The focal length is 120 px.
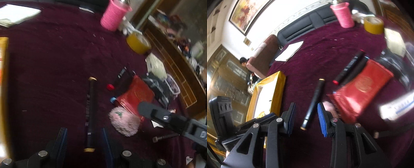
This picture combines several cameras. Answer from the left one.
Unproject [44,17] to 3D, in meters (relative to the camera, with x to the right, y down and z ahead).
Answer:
(-0.193, -0.246, 0.338)

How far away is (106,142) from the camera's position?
90 millimetres

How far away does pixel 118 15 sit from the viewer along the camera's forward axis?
0.436 m

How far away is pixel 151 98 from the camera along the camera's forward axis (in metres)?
0.297

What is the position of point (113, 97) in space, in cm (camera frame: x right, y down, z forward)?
(2.1, 2.7, 24.3)

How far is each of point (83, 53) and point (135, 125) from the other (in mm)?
213

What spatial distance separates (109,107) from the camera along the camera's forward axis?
236 millimetres

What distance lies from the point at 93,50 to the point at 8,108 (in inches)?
10.19

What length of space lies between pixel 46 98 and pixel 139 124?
0.165m

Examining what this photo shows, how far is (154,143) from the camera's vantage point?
241mm

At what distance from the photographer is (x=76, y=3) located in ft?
3.614

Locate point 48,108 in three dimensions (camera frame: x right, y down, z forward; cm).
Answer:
(-8.7, 3.8, 17.2)

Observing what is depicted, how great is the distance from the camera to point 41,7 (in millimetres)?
386

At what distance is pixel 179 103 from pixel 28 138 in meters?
0.532

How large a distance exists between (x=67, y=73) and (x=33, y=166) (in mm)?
201

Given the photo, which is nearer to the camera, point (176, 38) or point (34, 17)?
point (34, 17)

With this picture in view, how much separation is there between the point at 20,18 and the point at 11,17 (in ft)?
0.120

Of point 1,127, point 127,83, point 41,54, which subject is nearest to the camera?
point 1,127

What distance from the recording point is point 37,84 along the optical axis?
0.187 m

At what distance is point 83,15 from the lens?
0.485m

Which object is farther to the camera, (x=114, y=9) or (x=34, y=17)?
(x=114, y=9)

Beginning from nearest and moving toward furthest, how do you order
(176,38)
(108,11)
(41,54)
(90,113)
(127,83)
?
(90,113)
(41,54)
(127,83)
(108,11)
(176,38)
